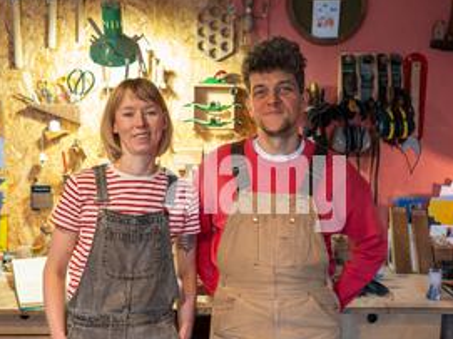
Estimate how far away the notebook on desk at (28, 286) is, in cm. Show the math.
Edge pixels: (28, 257), (28, 310)
Actual span parallel to the image plane ≈ 20.5 cm
Span in the image = 310 - 257 = 53 px
Focal length ≈ 480 px
Depth = focal length × actual span / span in the image = 480 × 20.5 / 53 = 185.7 cm
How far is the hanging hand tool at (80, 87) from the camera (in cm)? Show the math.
Edge pixels: (80, 68), (80, 100)
Actual span parallel to the image plane ≈ 15.6 cm
Span in the image = 100 - 68 = 32 px
Depth = focal length × actual span / span in the image = 480 × 15.6 / 32 = 234.0 cm
